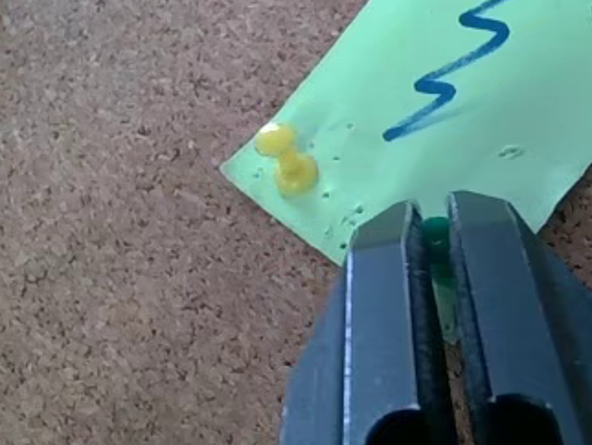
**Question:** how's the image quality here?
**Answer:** It's a bit soft and grainy, but the main objects are still easy to make out.

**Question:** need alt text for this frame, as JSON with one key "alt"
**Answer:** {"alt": "Wrist camera view of a gripper over a cork board, with a yellow pushpin at the corner of a green note marked with a blue zigzag line"}

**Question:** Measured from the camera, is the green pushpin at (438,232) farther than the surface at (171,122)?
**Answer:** No

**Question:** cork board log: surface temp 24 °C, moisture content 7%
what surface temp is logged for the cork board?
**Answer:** The cork board's logged surface temp is 24 °C.

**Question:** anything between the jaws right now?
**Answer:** Yes, there's a green pushpin between the jaws.

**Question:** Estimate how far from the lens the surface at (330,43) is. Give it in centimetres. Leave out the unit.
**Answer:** 14.3

